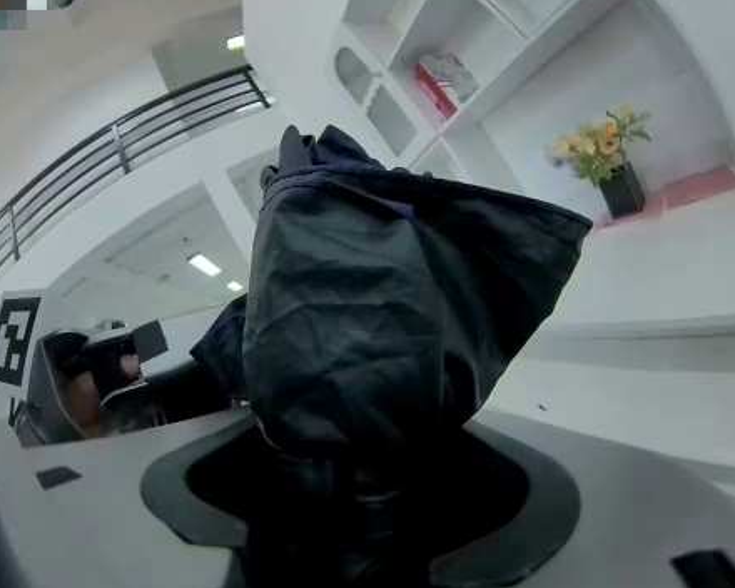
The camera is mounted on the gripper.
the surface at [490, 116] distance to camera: 769 mm
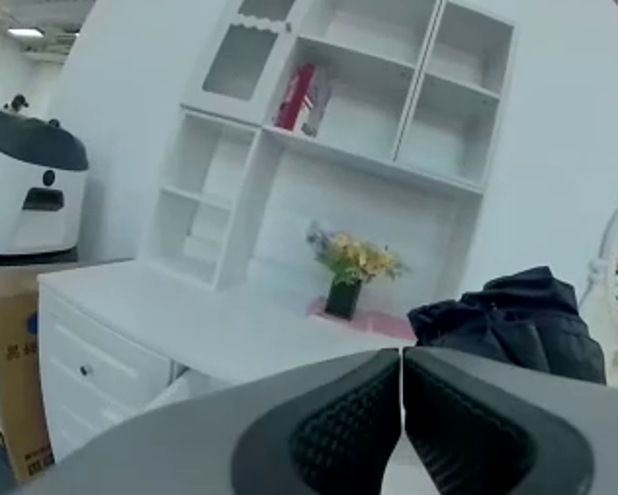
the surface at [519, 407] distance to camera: 57 mm
